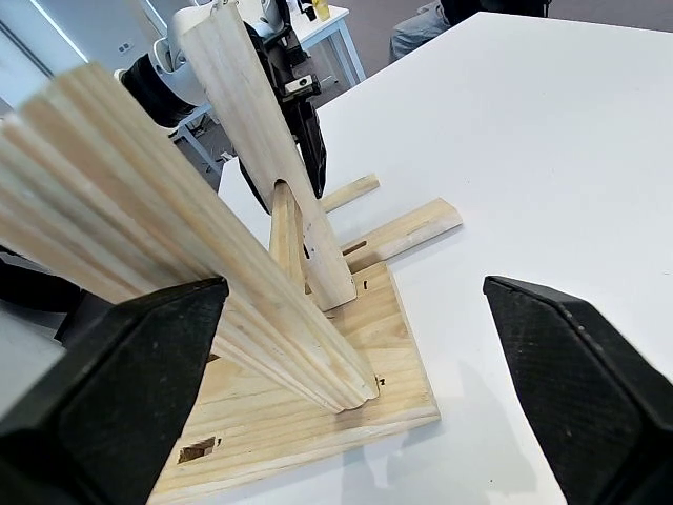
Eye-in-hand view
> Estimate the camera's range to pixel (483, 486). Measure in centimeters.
~17.0cm
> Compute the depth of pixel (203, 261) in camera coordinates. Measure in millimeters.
~97mm
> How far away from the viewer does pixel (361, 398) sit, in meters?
~0.201m
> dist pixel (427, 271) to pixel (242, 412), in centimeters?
~18.7cm
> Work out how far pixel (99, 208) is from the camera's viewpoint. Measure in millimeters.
~81mm
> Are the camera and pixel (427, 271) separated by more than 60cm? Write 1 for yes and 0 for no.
0
